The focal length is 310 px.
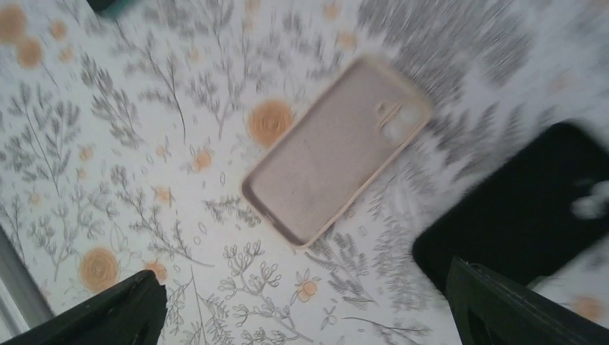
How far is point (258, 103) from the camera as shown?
0.850ft

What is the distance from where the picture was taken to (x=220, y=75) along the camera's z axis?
0.872 feet

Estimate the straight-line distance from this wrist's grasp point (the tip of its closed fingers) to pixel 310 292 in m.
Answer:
0.160

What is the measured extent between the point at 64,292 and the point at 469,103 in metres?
0.384

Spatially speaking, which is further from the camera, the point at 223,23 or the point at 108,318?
the point at 223,23

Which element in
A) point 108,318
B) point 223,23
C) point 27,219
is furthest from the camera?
point 27,219

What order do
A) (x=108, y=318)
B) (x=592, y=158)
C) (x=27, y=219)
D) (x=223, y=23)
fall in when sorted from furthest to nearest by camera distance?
(x=27, y=219), (x=223, y=23), (x=592, y=158), (x=108, y=318)

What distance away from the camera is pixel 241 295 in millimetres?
253

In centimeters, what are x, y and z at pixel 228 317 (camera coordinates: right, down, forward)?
(-6.4, 11.7, 25.3)

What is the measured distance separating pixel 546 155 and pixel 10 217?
1.523 feet

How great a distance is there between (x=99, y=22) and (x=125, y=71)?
57 millimetres

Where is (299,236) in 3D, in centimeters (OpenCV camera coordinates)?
(-0.5, 4.9, 24.8)

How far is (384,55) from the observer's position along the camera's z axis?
0.245m

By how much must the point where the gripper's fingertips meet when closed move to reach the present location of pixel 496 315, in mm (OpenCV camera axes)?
(46, 1, -19)

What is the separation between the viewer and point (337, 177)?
0.246 m

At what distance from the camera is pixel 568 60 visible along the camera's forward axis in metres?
0.224

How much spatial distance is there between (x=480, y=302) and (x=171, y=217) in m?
0.245

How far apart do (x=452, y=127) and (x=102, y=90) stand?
1.009ft

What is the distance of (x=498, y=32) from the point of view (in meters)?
0.232

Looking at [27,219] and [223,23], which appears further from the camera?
[27,219]

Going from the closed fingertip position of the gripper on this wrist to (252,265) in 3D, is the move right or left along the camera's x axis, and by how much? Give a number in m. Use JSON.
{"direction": "left", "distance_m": 0.046}

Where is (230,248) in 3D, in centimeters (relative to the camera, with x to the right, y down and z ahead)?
(-6.3, 6.1, 25.6)

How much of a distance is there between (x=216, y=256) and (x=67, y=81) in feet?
0.722

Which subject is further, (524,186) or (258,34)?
(258,34)

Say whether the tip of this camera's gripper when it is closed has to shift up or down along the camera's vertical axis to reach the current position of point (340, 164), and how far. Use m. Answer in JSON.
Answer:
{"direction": "up", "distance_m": 0.042}

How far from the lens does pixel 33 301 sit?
0.284 m

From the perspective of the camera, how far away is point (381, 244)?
0.238 metres
